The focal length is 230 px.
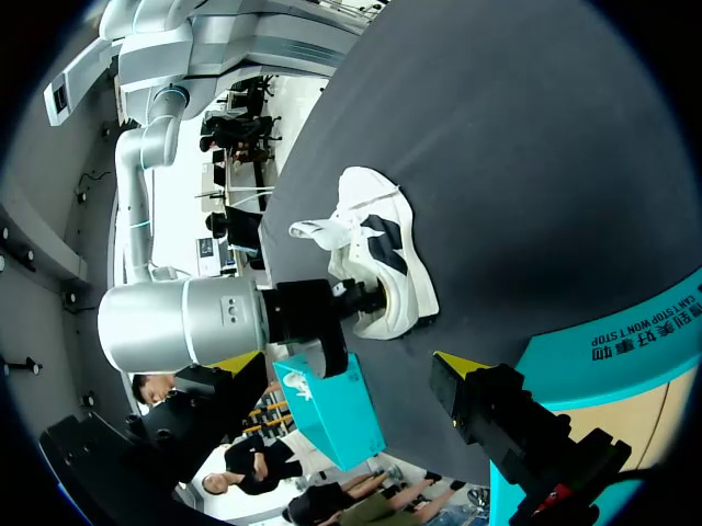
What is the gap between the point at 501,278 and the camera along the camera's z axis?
237 millimetres

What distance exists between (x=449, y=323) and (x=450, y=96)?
33.0cm

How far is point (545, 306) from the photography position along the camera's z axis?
0.189 metres

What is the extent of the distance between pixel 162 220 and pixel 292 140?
2276 mm

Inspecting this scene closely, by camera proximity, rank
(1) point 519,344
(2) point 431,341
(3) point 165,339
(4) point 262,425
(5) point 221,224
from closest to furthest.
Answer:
(3) point 165,339 → (1) point 519,344 → (2) point 431,341 → (5) point 221,224 → (4) point 262,425

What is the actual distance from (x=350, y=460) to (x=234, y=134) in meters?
3.727

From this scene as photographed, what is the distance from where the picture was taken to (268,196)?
3530mm

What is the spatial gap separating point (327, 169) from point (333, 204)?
0.093 metres

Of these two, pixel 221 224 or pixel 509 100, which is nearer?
pixel 509 100

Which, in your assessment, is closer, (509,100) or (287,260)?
(509,100)

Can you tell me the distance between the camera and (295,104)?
2.359 meters

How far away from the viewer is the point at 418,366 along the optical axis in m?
0.372

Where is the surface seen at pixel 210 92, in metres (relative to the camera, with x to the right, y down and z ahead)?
(-0.457, -0.580, 0.491)

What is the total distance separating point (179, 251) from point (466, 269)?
139.35 inches

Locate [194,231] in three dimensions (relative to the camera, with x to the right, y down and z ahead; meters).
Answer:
(-2.280, -0.543, 2.854)

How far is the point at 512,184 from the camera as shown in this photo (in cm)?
20.4

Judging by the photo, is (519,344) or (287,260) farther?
(287,260)

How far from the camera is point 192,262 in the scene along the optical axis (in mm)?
2748

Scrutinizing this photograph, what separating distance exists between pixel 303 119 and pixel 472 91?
2598mm

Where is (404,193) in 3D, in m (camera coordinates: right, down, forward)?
(0.087, -0.119, 0.346)

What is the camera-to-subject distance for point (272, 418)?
7.493 feet

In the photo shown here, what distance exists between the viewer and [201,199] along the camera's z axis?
2.897m

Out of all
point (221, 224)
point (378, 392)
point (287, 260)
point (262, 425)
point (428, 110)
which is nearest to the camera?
point (428, 110)
